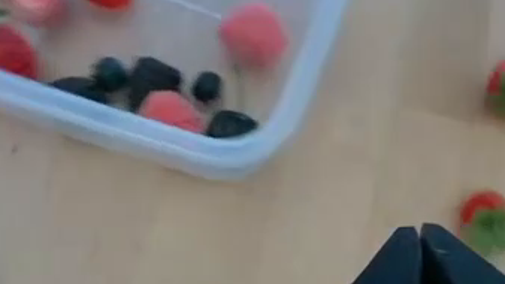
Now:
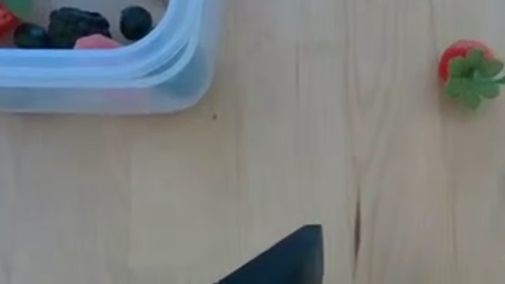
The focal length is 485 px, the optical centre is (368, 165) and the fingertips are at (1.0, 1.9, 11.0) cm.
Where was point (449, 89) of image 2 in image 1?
[469, 233]
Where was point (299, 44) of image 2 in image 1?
[349, 148]
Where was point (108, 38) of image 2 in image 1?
[178, 95]
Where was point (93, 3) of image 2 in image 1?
[173, 58]
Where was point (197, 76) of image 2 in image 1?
[253, 166]
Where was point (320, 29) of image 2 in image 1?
[372, 142]
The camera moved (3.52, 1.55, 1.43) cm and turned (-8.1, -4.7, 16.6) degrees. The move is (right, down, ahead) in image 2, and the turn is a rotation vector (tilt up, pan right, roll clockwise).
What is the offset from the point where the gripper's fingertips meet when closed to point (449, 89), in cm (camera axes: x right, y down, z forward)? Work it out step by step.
In image 1: (469, 233)
Lens distortion: small
Corrected for the turn = (469, 233) rotated by (8.1, 4.7, -16.6) degrees = (516, 128)
Parallax in x = 516 - 449 = 67 px
Pixels from centre = 516 - 368 = 148 px
Depth = (focal length * move right - pixels from centre * move ahead) / parallax = (485 * 3.52 - 148 * 1.43) / 67 = (1707.2 - 211.64) / 67 = 1495.56 / 67 = 22.3 cm
Right of the camera = (x - centre x) * depth / focal length = (449 - 368) * 22.3 / 485 = 3.7 cm
Down from the camera = (y - centre y) * depth / focal length = (89 - 165) * 22.3 / 485 = -3.5 cm
Offset = (right, down, depth) - fingertips = (3.7, -3.5, 22.3) - (1.0, 1.9, 11.0) = (2.7, -5.4, 11.3) cm
Between the fingers? no
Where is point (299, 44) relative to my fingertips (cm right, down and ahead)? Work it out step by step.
In image 1: (349, 148)
Lens distortion: small
Corrected for the turn = (349, 148) rotated by (8.1, 4.7, -16.6) degrees = (374, 80)
Parallax in x = 374 - 299 = 75 px
Pixels from centre = 374 - 368 = 6 px
Depth = (focal length * move right - pixels from centre * move ahead) / parallax = (485 * 3.52 - 6 * 1.43) / 75 = (1707.2 - 8.58) / 75 = 1698.62 / 75 = 22.6 cm
Right of the camera = (x - centre x) * depth / focal length = (299 - 368) * 22.6 / 485 = -3.2 cm
Down from the camera = (y - centre y) * depth / focal length = (44 - 165) * 22.6 / 485 = -5.6 cm
Offset = (right, down, depth) - fingertips = (-3.2, -5.6, 22.6) - (1.0, 1.9, 11.0) = (-4.2, -7.5, 11.6) cm
Between the fingers? no
